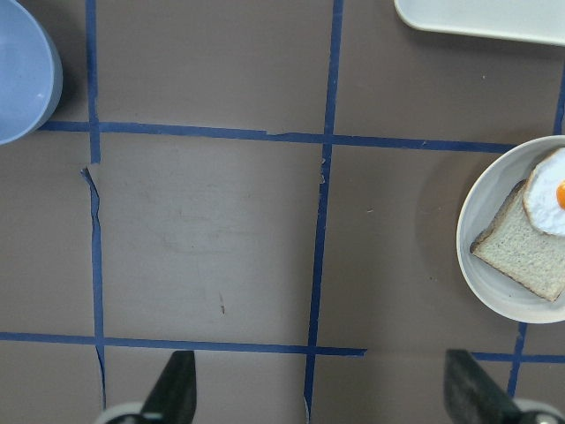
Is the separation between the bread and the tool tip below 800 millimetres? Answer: Yes.
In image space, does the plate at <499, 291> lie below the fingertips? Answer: No.
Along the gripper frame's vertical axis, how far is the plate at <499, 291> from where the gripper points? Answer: Down by 62 millimetres.
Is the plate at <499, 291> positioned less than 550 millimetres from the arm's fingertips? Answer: Yes.
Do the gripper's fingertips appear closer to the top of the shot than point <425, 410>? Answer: Yes.
